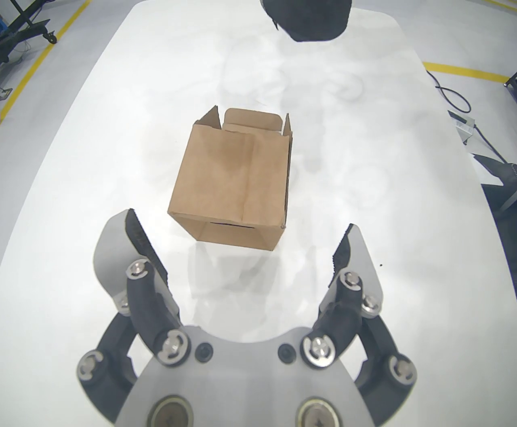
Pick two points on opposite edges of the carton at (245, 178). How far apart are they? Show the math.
Physical span ≈ 7.9 cm
Edges: (179, 170), (288, 184)
Apparent span = √((288 − 179)² + (184 − 170)²) = 110 px
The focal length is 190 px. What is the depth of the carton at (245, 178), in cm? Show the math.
Distance from the camera = focal length × physical span ÷ apparent span = 190 × 7.9 ÷ 110 = 13.6 cm
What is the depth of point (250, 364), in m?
0.053
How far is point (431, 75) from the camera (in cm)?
117.4
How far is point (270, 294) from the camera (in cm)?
18.3
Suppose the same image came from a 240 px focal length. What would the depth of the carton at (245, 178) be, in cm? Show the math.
Distance from the camera = focal length × physical span ÷ apparent span = 240 × 7.9 ÷ 110 = 17.2 cm
